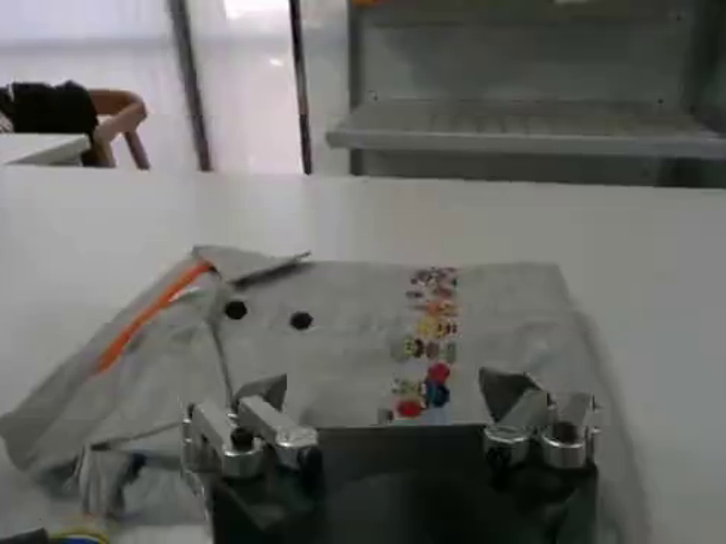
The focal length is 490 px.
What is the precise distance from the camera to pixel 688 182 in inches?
51.03

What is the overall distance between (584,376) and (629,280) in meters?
0.18

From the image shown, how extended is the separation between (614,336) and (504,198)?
0.892ft

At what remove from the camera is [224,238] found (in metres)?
0.49

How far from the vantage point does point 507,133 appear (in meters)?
1.11

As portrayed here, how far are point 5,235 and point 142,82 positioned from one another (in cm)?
163.9

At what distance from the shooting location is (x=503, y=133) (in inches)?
43.78

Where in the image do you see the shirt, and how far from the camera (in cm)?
[342, 320], 28.5 cm

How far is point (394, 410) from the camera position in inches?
9.43

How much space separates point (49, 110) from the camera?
5.635 feet

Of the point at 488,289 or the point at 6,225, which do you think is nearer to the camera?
the point at 488,289

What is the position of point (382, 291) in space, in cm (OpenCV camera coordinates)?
(1.2, 1.3, 31.0)

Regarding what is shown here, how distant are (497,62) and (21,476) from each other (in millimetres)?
1427

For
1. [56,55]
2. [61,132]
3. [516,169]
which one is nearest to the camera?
[516,169]

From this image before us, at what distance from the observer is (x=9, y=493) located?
0.759ft

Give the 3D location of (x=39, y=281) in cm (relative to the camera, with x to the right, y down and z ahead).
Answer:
(-27.7, 0.8, 42.2)

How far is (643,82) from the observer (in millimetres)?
1304

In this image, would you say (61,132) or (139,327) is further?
(61,132)
